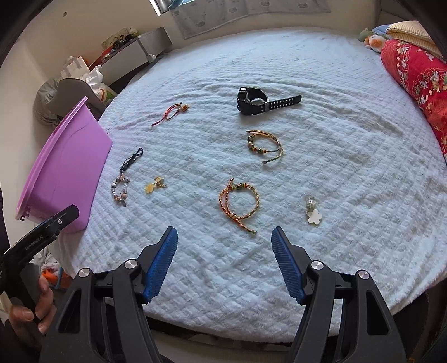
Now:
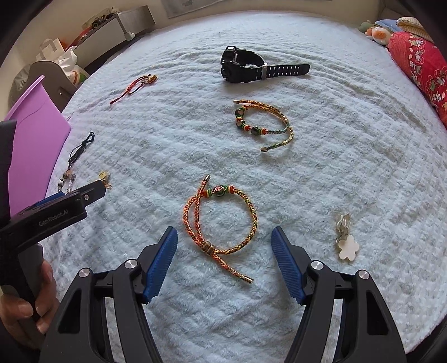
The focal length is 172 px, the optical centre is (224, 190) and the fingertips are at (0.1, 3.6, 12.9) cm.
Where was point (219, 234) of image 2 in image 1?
[239, 209]
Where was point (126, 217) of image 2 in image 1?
[180, 204]
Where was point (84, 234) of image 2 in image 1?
[143, 218]
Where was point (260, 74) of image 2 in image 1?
[264, 108]
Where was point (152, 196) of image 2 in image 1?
[198, 190]
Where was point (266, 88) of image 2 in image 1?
[268, 119]
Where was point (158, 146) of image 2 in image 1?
[199, 160]
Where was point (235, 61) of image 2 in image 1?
[246, 99]
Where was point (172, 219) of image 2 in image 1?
[212, 202]
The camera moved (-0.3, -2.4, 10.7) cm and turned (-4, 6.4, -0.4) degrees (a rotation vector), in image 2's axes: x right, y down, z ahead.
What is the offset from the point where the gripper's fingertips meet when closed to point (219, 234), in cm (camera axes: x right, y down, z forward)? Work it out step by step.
Match in image 1: (239, 209)
Lens distortion: small
Corrected for the turn = (239, 209) rotated by (4, -6.4, 0.4) degrees = (220, 197)
Disparity in y = 197 - 234 = -37 px
Pixels from centre = 197 - 190 = 7 px
Depth = (focal length × move down - pixels from centre × move ahead) / disparity = (172 × (-2.4) - 7 × 10.7) / (-37) = (-412.8 - 74.9) / (-37) = -487.7 / (-37) = 13.2 cm
Right of the camera = (x - centre x) × depth / focal length = (219 - 224) × 13.2 / 172 = -0.4 cm
Down from the camera = (y - centre y) × depth / focal length = (234 - 190) × 13.2 / 172 = 3.4 cm
From the fingertips = (right, down, depth) - fingertips = (-0.4, 3.4, 13.2) - (0.1, 3.6, 12.9) = (-0.5, -0.2, 0.3) cm
Is that point where the fingertips would close? yes
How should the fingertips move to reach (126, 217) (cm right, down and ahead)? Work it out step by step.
Match in image 1: (180, 204)
Lens distortion: too large to triangulate
Estimated depth ≈ 14.4 cm
Right of the camera ≈ -9.4 cm
Down from the camera ≈ 2.6 cm
From the fingertips = (right, down, depth) - fingertips = (-9.4, 2.6, 14.4) - (0.1, 3.6, 12.9) = (-9.5, -1.0, 1.5) cm
Is that point where the fingertips would close? no
